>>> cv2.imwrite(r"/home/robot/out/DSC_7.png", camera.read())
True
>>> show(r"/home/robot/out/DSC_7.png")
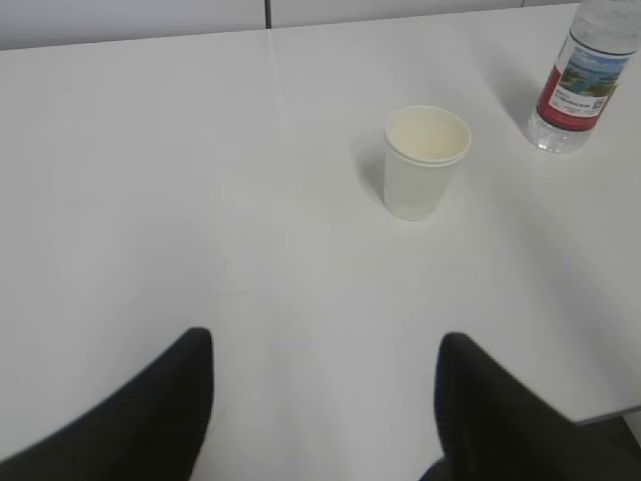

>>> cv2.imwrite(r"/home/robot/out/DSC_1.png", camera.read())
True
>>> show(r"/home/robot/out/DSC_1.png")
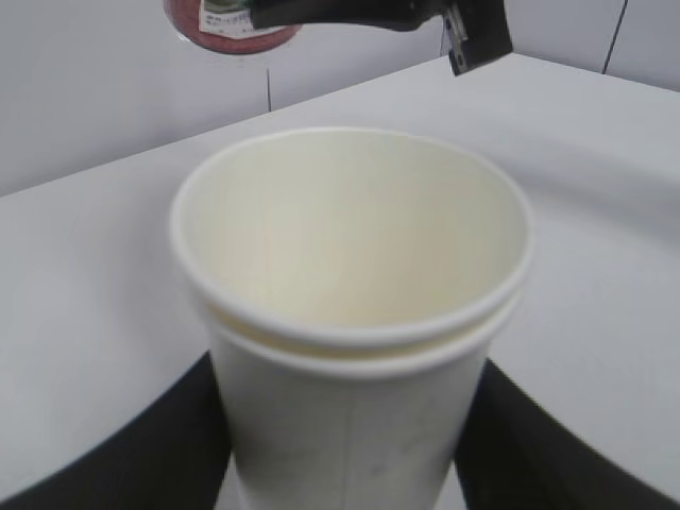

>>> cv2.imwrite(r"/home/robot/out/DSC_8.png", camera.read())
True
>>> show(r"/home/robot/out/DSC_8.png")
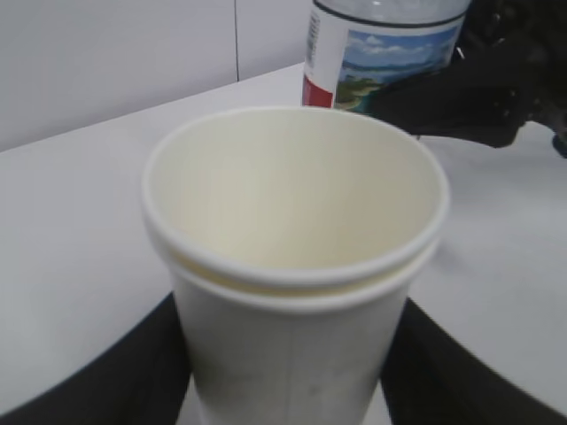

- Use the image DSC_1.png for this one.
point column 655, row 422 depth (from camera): 22.4 cm
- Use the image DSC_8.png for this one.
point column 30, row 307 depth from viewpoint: 22.8 cm
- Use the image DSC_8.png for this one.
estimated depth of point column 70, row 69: 39.9 cm
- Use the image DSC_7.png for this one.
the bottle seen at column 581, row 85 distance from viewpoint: 45.2 cm
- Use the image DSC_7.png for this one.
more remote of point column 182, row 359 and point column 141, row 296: point column 141, row 296
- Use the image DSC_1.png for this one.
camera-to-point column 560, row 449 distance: 8.1 cm
